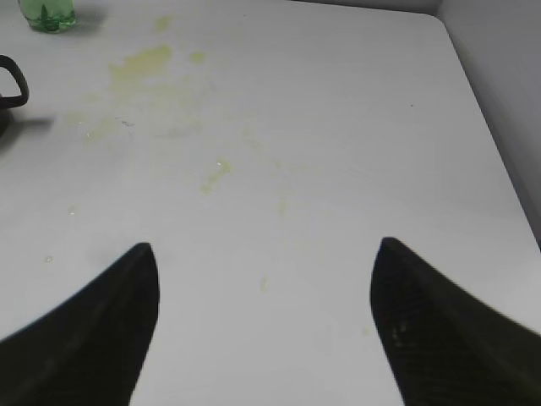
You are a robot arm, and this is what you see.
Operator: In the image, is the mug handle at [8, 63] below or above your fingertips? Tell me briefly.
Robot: In the image, the mug handle at [8, 63] is above the fingertips.
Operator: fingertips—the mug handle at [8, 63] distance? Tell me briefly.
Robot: The Euclidean distance from the gripper fingertips to the mug handle at [8, 63] is 37.5 cm.
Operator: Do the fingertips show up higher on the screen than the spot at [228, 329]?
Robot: Yes.
